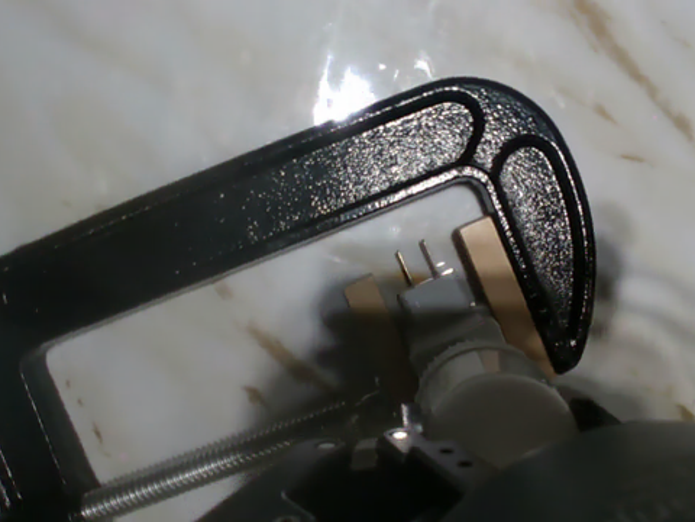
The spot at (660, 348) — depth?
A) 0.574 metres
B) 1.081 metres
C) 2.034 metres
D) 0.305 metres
D

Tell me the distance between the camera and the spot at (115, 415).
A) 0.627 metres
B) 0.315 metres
B

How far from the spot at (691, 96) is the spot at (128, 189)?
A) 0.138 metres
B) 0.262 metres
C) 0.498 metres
B

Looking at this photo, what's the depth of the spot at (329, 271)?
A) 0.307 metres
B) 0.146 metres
A

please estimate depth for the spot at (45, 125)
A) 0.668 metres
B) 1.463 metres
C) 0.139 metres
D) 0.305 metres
D

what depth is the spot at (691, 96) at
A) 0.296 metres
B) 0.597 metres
A

